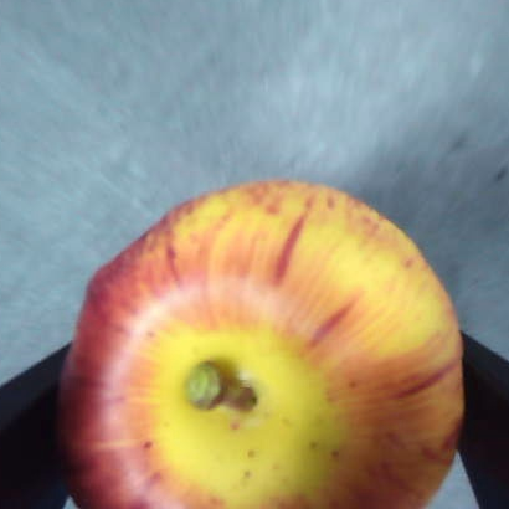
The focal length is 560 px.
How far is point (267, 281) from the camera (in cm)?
7.8
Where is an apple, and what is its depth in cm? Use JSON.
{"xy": [266, 350], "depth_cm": 7.8}
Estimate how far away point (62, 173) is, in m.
0.25
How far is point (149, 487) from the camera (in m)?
0.08
